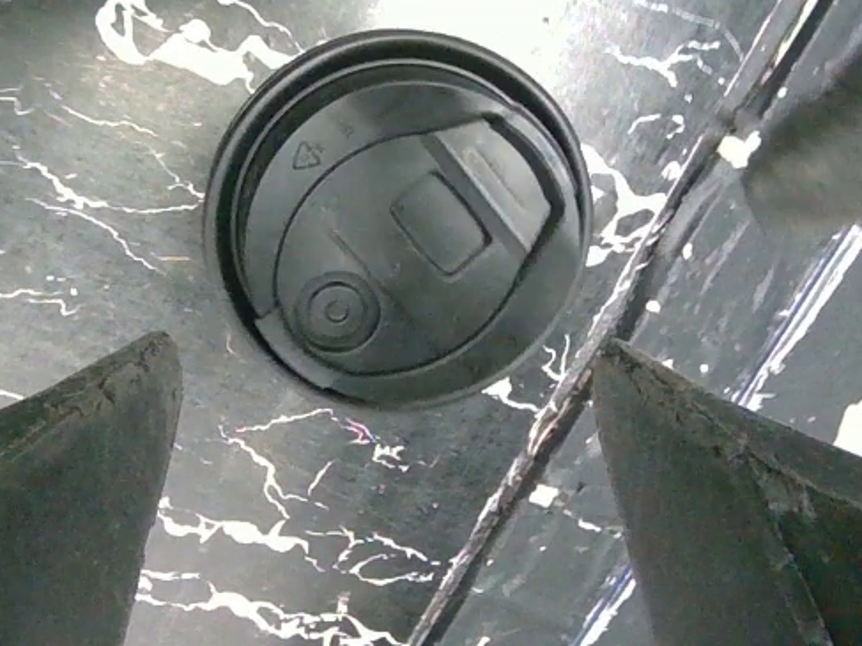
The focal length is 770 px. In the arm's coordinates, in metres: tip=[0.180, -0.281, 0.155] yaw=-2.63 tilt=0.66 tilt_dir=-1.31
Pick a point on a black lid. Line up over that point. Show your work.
Black lid: at (402, 206)
Where the gripper would land: (372, 323)
Gap right in the picture ≈ 0.006 m
Gap up in the picture ≈ 0.025 m
Picture right, in the arm's axes = (cos(yaw), sin(yaw)) = (cos(-2.63), sin(-2.63)) = (-0.872, -0.490)
Picture up, in the arm's axes = (-sin(yaw), cos(yaw)) = (0.490, -0.872)
Move = gap right × picture right + gap up × picture up = 0.006 × (-0.872, -0.490) + 0.025 × (0.490, -0.872) = (0.007, -0.025) m
New position = tip + move = (0.180, -0.281) + (0.007, -0.025) = (0.187, -0.306) m
Distance to move = √(0.007² + (-0.025)²) = 0.026 m
Lined up before the move (within 0.02 m)? 0.026 ≥ 0.02, so no
